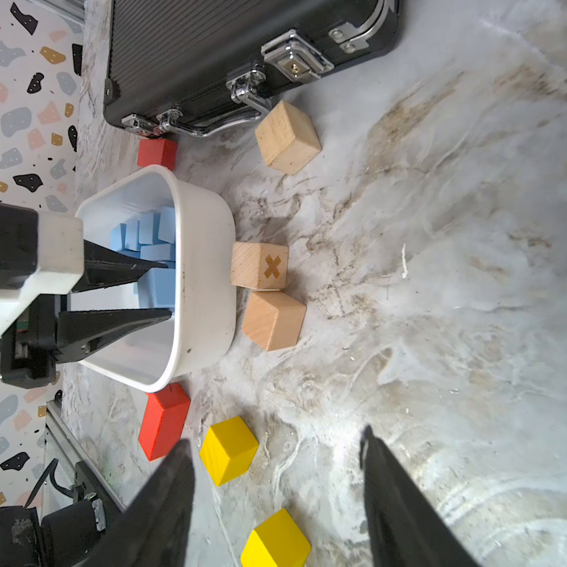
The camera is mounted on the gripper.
**To sit in the horizontal centre of the image, should the white bin seen at (181, 345) move right or left?**
right

**Which lateral direction in the image, right or left, should the blue block seen at (164, 251) be shifted to align with the gripper?**
right

**Is the straight-line distance from the robot's fingertips to the yellow cube seen at (231, 445) at most 30 cm? (yes/no)**
yes

**To land on the yellow cube seen at (231, 445), should the white bin seen at (181, 345) move up or down on screen?**
down

**Is a 19 cm forward movement of the gripper going to overshoot the white bin seen at (181, 345) with the fingertips? (yes/no)**
yes

